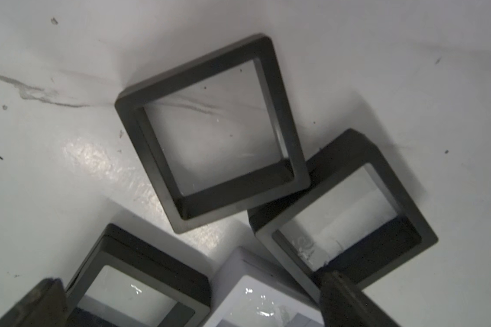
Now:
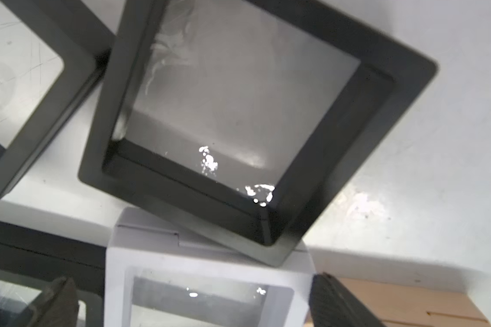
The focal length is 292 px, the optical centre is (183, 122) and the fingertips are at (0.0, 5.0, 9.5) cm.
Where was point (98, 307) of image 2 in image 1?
[203, 314]
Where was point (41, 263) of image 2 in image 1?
[171, 278]
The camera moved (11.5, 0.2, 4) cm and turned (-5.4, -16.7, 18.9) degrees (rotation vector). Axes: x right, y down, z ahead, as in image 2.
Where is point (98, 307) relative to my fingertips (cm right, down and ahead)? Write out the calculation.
In image 1: (203, 314)
Lens distortion: small
With the camera's turn undone = (203, 314) rotated by (5.4, 16.7, -18.9) degrees = (349, 262)
Shift in x = 349 - 98 = 251 px
Pixels from centre = 349 - 183 = 166 px
Depth = (focal length * move right - pixels from centre * move ahead) / shift = (292 * 11.5 - 166 * 4) / 251 = (3358 - 664) / 251 = 2694 / 251 = 10.7 cm
Right of the camera ~ -3.2 cm
Down from the camera ~ 6.3 cm
From the fingertips = (right, down, depth) - fingertips = (-3.2, 6.3, 10.7) - (0.0, 5.0, 9.5) = (-3.2, 1.3, 1.2) cm
Is that point where the fingertips would close? maybe
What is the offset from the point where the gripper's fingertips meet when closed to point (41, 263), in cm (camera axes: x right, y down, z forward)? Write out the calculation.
In image 1: (171, 278)
Lens distortion: small
With the camera's turn undone = (171, 278) rotated by (5.4, 16.7, -18.9) degrees = (303, 233)
Shift in x = 303 - 41 = 262 px
Pixels from centre = 303 - 183 = 120 px
Depth = (focal length * move right - pixels from centre * move ahead) / shift = (292 * 11.5 - 120 * 4) / 262 = (3358 - 480) / 262 = 2878 / 262 = 11.0 cm
Right of the camera ~ -5.4 cm
Down from the camera ~ 5.0 cm
From the fingertips = (right, down, depth) - fingertips = (-5.4, 5.0, 11.0) - (0.0, 5.0, 9.5) = (-5.4, 0.0, 1.5) cm
Is that point where the fingertips would close? no
